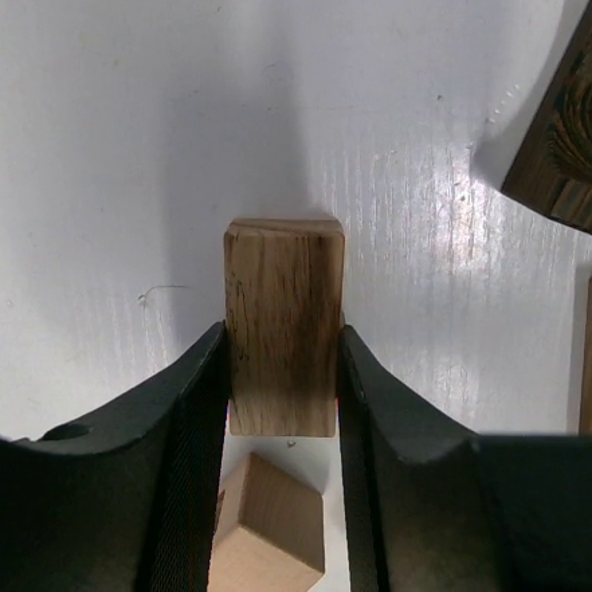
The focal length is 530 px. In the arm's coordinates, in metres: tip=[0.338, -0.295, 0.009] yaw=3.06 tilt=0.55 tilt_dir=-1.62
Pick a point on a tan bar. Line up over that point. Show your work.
Tan bar: at (283, 270)
Spot straight below the gripper: (284, 335)
Gap right in the image ≈ 0.001 m
Gap up in the image ≈ 0.024 m
Image right, in the arm's axes = (cos(yaw), sin(yaw)) = (cos(3.06), sin(3.06)) = (-0.997, 0.082)
Image up, in the arm's axes = (-sin(yaw), cos(yaw)) = (-0.082, -0.997)
Move = gap right * image right + gap up * image up = 0.001 * (-0.997, 0.082) + 0.024 * (-0.082, -0.997) = (-0.003, -0.024) m
Goal = tip + move = (0.338, -0.295) + (-0.003, -0.024) = (0.335, -0.319) m
Length of the move = sqrt((-0.003)^2 + (-0.024)^2) = 0.024 m
Lined up before moving (within 0.02 m)? 0.024 >= 0.02, so no
